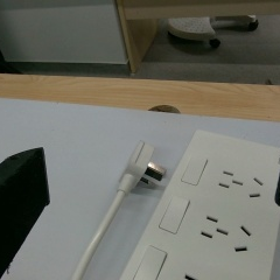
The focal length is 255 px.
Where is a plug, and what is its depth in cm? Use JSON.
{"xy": [146, 163], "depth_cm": 22.2}
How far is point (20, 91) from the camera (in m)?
0.445
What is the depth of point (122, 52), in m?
1.487
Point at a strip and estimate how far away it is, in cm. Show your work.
Pixel: (219, 215)
Edge pixels: (158, 204), (279, 225)
Apparent size = sqrt((279 - 158)**2 + (225 - 204)**2) = 123 px
Real size ~ 8.7 cm
Distance = focal length * real size / apparent size = 255 * 8.7 / 123 = 18.0 cm
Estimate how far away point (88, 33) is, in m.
1.445
